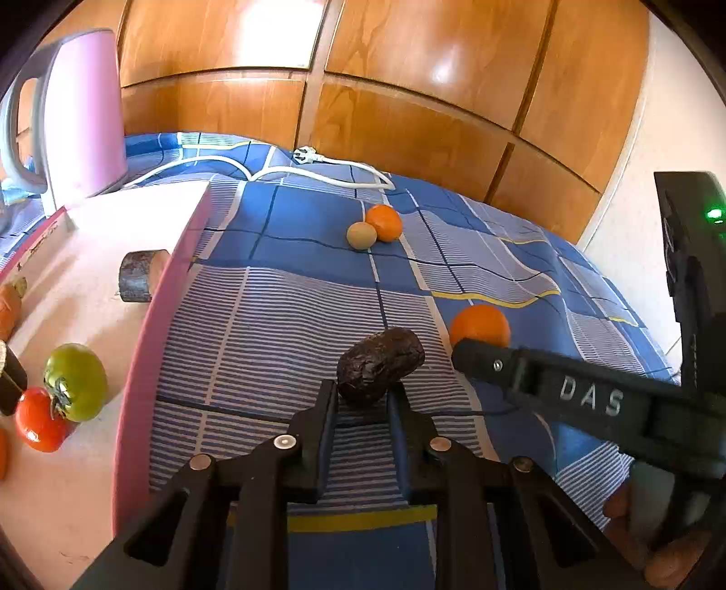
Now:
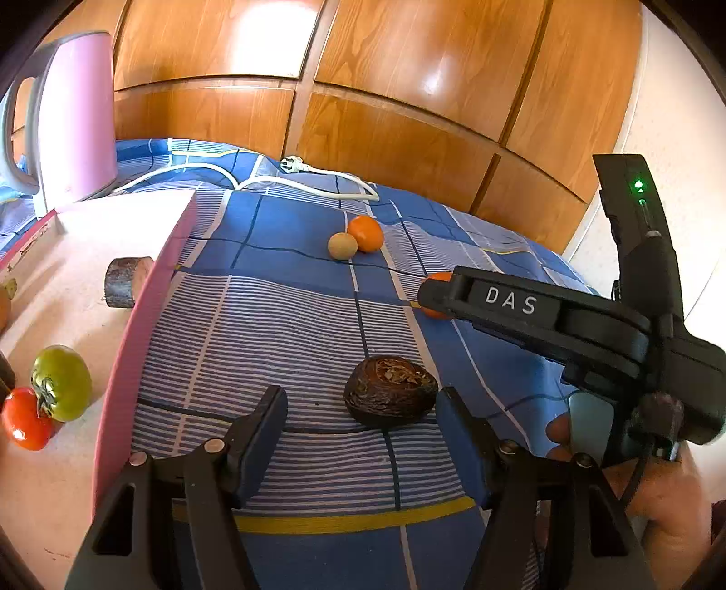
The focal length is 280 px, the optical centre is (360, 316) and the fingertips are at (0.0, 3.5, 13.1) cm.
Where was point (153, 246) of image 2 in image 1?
[168, 239]
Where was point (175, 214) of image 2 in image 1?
[190, 206]
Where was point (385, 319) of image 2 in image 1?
[408, 309]
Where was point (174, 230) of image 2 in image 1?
[190, 222]
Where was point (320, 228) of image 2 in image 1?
[338, 217]
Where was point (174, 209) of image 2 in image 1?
[188, 202]
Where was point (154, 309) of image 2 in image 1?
[171, 303]
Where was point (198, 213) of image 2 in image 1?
[213, 205]
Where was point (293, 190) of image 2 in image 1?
[308, 180]
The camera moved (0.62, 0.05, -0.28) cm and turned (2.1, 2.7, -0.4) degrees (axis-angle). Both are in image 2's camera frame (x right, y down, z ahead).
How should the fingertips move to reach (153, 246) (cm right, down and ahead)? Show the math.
Match in image 1: (168, 239)
Lens distortion: too large to triangulate
Estimated depth ≈ 17.1 cm
Right of the camera ≈ -16.4 cm
Down from the camera ≈ -5.5 cm
Offset = (right, down, depth) − fingertips = (-16.4, -5.5, 17.1) − (0.0, 3.5, 13.1) = (-16.4, -9.0, 4.0) cm
Between the fingers? no
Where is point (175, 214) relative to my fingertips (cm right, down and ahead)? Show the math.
Match in image 1: (190, 206)
Lens distortion: too large to triangulate
Estimated depth ≈ 19.6 cm
Right of the camera ≈ -16.4 cm
Down from the camera ≈ -9.0 cm
Offset = (right, down, depth) − fingertips = (-16.4, -9.0, 19.6) − (0.0, 3.5, 13.1) = (-16.4, -12.5, 6.5) cm
Between the fingers? no
